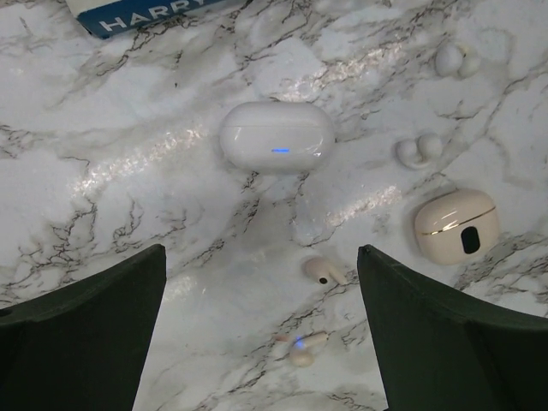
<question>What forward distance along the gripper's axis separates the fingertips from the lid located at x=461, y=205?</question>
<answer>In the gripper's forward direction, the gap from the tips to the lid located at x=461, y=205 measures 5.6 cm.</answer>
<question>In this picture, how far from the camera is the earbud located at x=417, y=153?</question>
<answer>The earbud located at x=417, y=153 has a depth from the camera of 22.0 cm.</answer>
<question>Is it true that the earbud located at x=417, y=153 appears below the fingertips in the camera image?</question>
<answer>No.</answer>
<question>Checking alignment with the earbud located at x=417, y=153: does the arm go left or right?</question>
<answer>Compared with the jaws, the earbud located at x=417, y=153 is off to the right.</answer>
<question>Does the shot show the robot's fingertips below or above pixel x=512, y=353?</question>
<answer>The robot's fingertips appear above pixel x=512, y=353 in the shot.</answer>
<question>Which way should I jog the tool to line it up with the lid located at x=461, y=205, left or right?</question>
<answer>The side of the gripper that the lid located at x=461, y=205 is on is the right.</answer>
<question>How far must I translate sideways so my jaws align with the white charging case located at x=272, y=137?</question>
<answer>Laterally, the white charging case located at x=272, y=137 lies away from the gripper tips by 0.4 cm right.</answer>
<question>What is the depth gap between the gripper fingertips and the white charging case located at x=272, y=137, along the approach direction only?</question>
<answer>The remaining forward travel before the fingers are even with the white charging case located at x=272, y=137 is 7.2 cm.</answer>
